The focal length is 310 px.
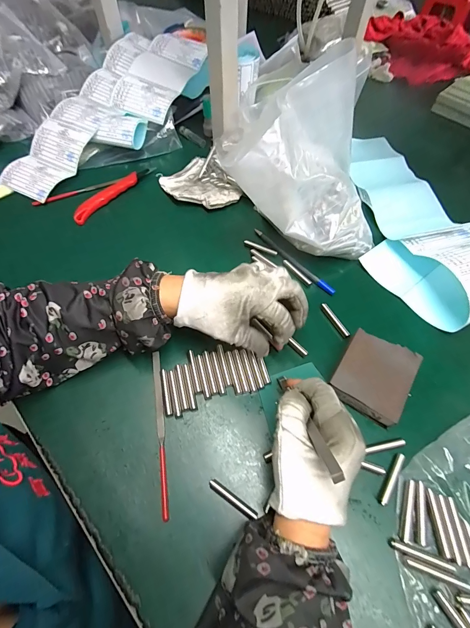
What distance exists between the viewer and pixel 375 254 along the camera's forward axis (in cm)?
41.5

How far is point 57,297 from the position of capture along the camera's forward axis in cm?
28.5

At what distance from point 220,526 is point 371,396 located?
17.8 centimetres

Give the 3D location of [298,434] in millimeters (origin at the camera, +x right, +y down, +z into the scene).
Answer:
(47, 90, 233)

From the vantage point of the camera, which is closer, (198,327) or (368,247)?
(198,327)

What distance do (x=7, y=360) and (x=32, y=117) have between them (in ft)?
1.714

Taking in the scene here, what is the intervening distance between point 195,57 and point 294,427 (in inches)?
25.58

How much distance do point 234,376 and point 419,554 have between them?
0.695ft

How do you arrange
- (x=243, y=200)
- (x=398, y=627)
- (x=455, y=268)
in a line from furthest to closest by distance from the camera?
(x=243, y=200)
(x=455, y=268)
(x=398, y=627)

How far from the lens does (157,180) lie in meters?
0.488

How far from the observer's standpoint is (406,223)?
442 millimetres

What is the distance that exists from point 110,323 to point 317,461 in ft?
0.692

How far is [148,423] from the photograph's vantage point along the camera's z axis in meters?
0.304

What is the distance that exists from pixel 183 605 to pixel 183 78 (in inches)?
27.75

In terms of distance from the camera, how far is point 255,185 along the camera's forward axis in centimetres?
29.7

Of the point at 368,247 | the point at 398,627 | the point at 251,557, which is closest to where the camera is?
the point at 251,557

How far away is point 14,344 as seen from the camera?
0.270 m

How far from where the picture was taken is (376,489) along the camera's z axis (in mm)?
280

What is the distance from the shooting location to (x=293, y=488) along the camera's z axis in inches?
8.79

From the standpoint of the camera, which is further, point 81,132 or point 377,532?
point 81,132

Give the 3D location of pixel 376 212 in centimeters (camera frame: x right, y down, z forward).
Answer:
(20.7, -14.9, 45.6)

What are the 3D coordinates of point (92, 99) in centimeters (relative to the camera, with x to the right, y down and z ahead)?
(-24.5, -36.8, 53.5)

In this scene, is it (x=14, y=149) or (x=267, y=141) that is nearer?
(x=267, y=141)
